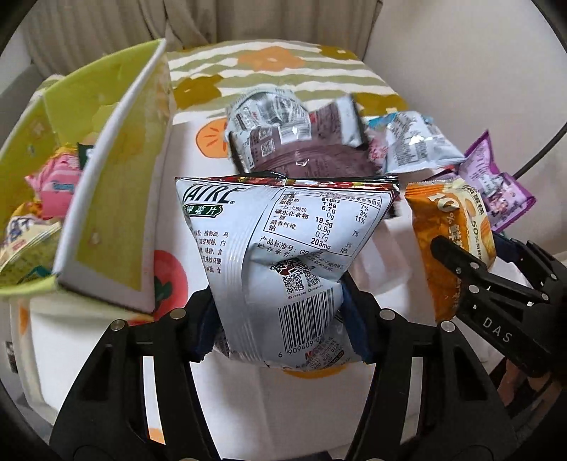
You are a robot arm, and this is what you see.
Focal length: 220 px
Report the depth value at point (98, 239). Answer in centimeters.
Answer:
Roughly 9.5 centimeters.
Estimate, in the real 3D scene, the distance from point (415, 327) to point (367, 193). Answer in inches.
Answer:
Best guess: 2.3 inches.
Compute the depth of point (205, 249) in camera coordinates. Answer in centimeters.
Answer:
Looks like 8.0 centimeters.
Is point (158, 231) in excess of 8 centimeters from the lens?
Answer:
yes
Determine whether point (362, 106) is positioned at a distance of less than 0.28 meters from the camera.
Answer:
no
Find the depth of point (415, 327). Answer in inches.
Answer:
I'd say 2.5 inches.
